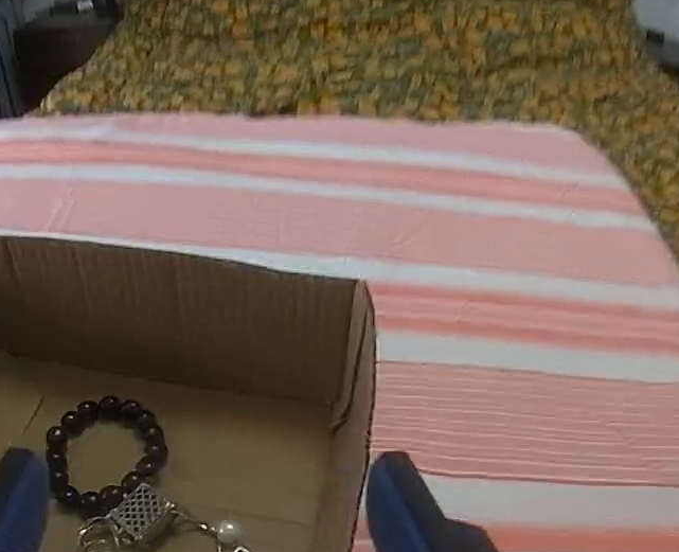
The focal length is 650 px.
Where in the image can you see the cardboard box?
[355,360]

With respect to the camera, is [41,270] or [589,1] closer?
[41,270]

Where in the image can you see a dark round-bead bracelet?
[108,456]

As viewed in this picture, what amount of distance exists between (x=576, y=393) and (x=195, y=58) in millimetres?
1620

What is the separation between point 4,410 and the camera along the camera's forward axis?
1.119ft

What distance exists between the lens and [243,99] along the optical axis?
1.515 m

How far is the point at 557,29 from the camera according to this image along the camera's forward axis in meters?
1.912

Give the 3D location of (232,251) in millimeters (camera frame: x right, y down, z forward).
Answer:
(-81, -19, 493)

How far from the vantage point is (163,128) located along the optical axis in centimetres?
66.5

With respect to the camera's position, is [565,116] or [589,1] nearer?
[565,116]

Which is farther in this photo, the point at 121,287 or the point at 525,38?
the point at 525,38

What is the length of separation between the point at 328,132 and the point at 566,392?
1.276ft

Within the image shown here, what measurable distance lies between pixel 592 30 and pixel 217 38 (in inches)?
47.78

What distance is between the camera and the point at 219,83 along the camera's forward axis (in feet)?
5.283

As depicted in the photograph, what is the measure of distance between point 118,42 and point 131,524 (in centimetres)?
186.3

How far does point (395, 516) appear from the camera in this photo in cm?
10.5

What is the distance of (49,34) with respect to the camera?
2.149 m

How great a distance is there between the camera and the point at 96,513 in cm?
29.4

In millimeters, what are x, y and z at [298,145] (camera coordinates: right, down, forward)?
(-39, -130, 645)
